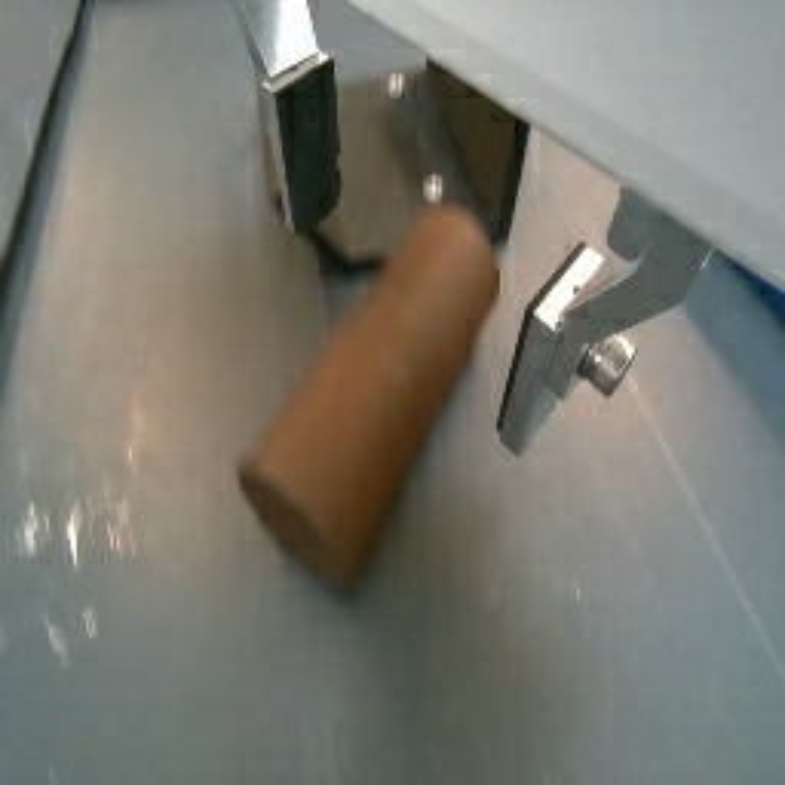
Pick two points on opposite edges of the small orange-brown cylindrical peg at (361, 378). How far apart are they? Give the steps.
True size: about 3.9 cm
Edges: (320, 357), (435, 415)
Size in pixels = sqrt((435 - 320)^2 + (415 - 357)^2) = 129 px
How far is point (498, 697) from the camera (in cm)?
13.6
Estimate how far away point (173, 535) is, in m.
0.159
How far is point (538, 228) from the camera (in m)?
0.231
